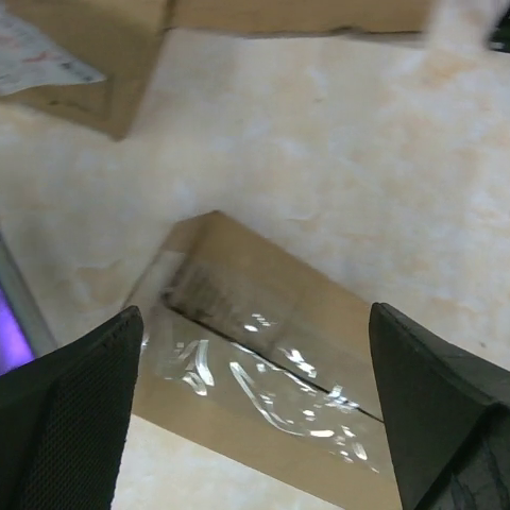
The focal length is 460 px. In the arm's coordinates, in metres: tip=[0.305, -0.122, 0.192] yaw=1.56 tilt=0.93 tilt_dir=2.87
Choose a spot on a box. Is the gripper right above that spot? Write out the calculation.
Box: at (256, 383)
Spot straight below the gripper: (219, 302)
Offset right in the picture ~ 0.017 m
Offset up in the picture ~ -0.036 m
Picture right, in the arm's axes = (cos(yaw), sin(yaw)) = (cos(1.56), sin(1.56)) = (0.011, 1.000)
Picture up, in the arm's axes = (-sin(yaw), cos(yaw)) = (-1.000, 0.011)
Move = offset right * picture right + offset up * picture up = 0.017 * (0.011, 1.000) + (-0.036) * (-1.000, 0.011) = (0.036, 0.017) m
New position = tip + move = (0.305, -0.122) + (0.036, 0.017) = (0.341, -0.105) m
Length of the move = sqrt(0.036**2 + 0.017**2) = 0.040 m
Lined up (within 0.02 m)? 0.040 >= 0.02, so no
